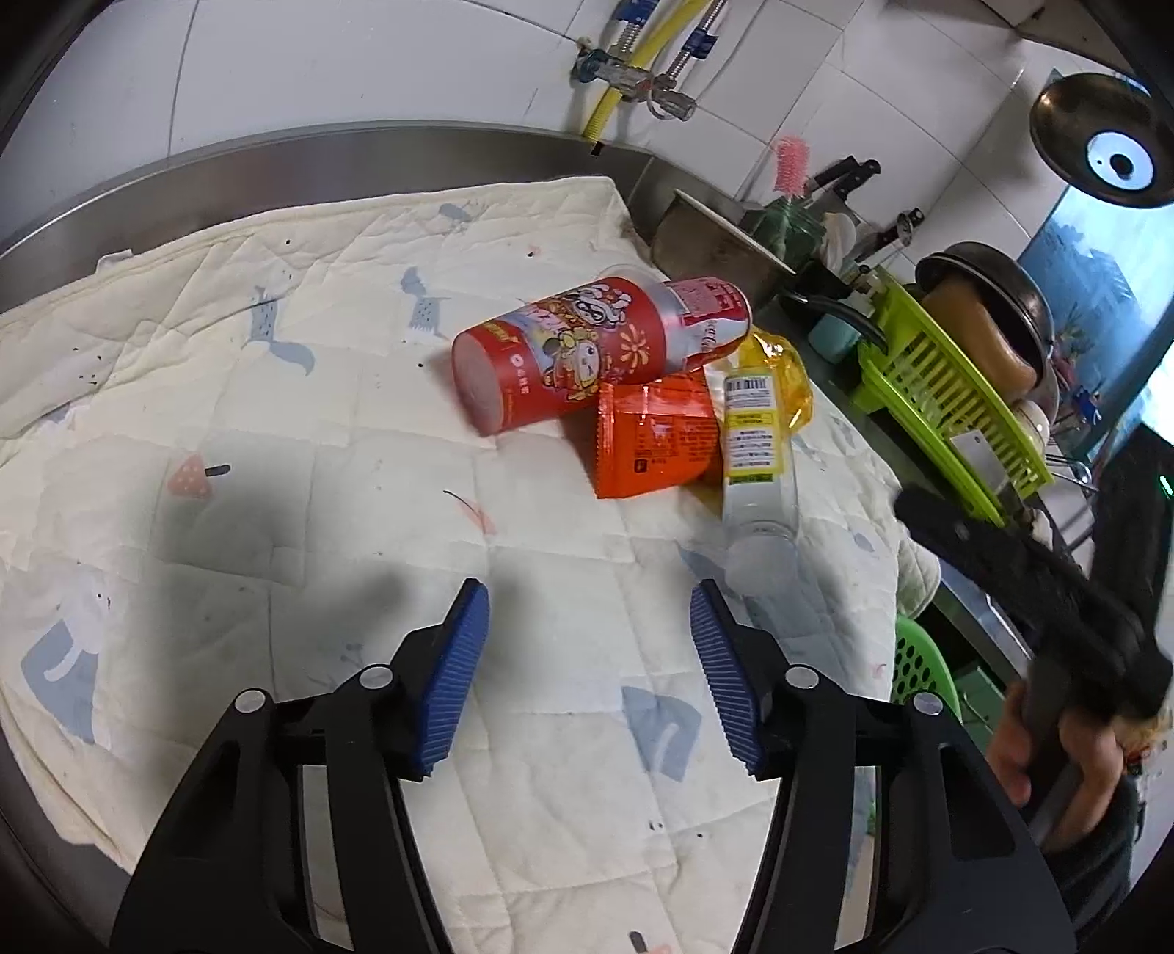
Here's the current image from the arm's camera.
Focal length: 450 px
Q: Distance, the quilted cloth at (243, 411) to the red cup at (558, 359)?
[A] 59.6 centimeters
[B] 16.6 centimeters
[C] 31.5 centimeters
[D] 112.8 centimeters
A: [B]
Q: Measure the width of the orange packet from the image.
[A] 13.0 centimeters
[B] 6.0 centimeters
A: [B]
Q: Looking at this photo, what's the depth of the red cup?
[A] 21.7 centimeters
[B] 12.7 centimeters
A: [A]
